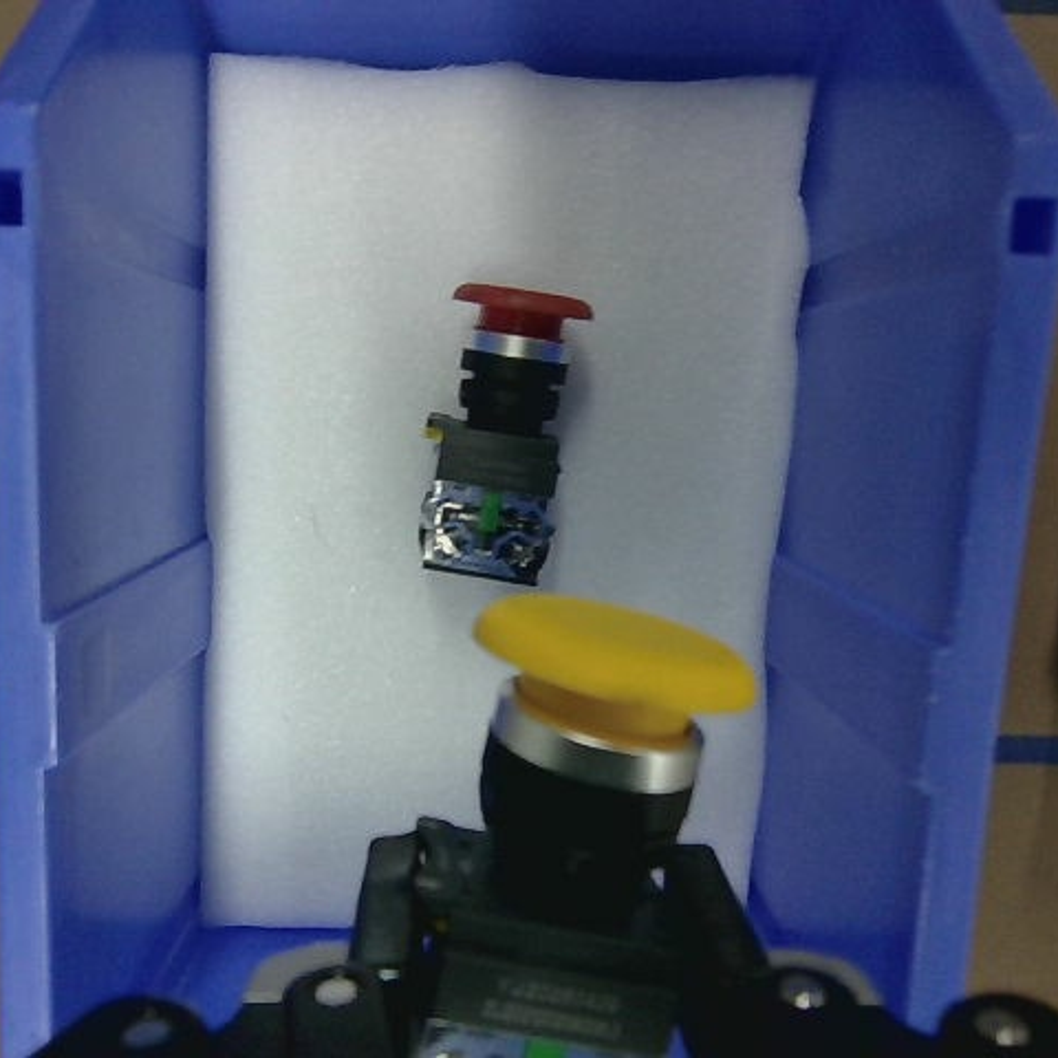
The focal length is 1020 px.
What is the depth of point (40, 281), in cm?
19.7
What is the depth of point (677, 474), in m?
0.307
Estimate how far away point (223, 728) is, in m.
0.316
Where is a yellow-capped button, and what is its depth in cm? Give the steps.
Pixel: (616, 673)
Endpoints: (475, 633), (740, 709)
Apparent size = √((740 - 475)² + (709 - 633)²) = 276 px
Actual size ≈ 4.1 cm
Depth = focal length · actual size / apparent size = 1020 · 4.1 / 276 = 15.2 cm
